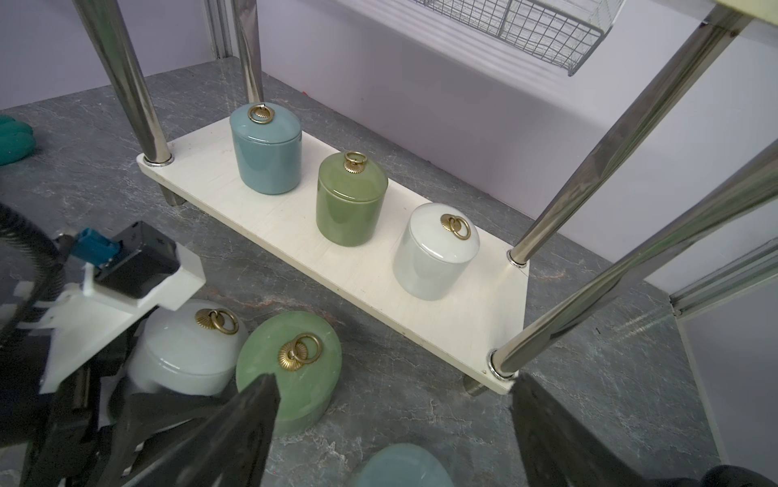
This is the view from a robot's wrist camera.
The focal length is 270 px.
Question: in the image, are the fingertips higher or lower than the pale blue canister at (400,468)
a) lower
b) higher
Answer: b

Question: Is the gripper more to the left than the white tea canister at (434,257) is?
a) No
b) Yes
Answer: b

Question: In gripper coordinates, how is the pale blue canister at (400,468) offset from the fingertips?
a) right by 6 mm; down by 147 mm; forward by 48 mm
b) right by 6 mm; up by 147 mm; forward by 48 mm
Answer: a

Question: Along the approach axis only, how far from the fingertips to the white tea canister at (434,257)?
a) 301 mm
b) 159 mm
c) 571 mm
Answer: b

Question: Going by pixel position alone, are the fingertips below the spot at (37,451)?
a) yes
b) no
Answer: b

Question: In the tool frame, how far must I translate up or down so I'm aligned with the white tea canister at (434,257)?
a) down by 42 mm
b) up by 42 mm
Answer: a

